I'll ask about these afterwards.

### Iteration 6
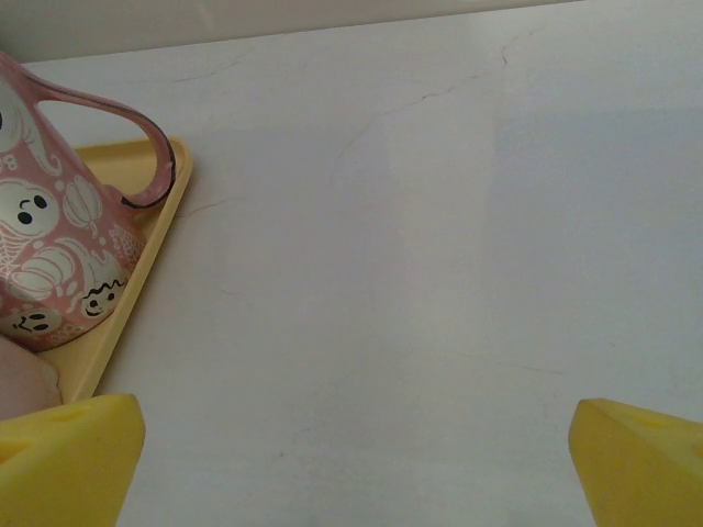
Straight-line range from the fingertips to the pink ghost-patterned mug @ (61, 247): 0.16 m.

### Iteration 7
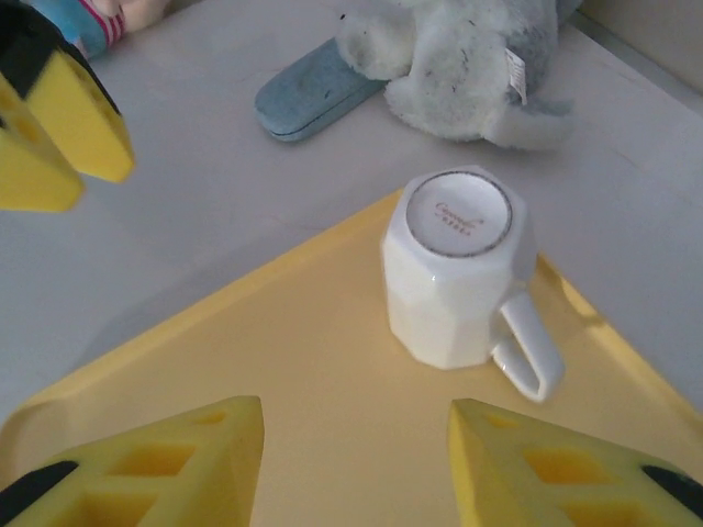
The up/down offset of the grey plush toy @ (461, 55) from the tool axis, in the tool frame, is 0.07 m up.
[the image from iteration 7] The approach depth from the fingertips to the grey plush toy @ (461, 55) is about 0.25 m.
